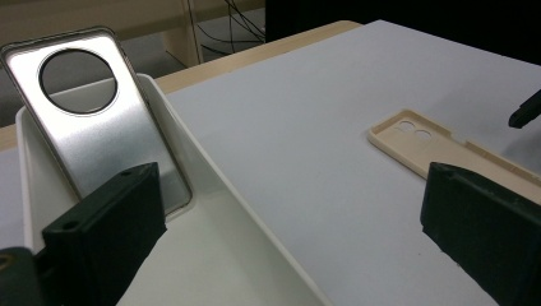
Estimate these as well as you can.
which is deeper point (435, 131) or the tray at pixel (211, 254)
Point (435, 131).
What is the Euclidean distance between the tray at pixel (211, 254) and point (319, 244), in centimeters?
Around 8.7 cm.
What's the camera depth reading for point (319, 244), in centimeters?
Around 22.4 cm.
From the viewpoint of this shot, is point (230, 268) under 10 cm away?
No.
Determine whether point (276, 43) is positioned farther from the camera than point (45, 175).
Yes.
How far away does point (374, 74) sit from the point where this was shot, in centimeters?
Around 43.6 cm.
